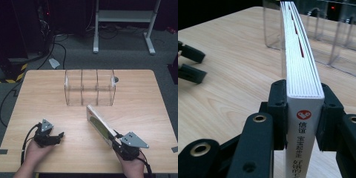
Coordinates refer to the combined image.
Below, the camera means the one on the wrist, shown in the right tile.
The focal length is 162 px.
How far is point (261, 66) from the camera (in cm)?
32.0
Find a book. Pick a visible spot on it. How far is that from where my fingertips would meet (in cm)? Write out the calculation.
Where the fingertips would meet: at (297, 98), depth ≈ 11.2 cm
Book: at (302, 69), depth ≈ 8.8 cm
Ahead = object depth − fingertip depth = 8.8 − 11.2 = -2.4 cm
Right of the fingertips ≈ 0.1 cm
Down from the fingertips ≈ -1.7 cm
Distance = √(ahead² + right² + down²) = √((-2.4)² + 0.1² + (-1.7)²) = 2.9 cm
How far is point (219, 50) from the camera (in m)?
0.378
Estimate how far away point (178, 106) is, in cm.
23.9
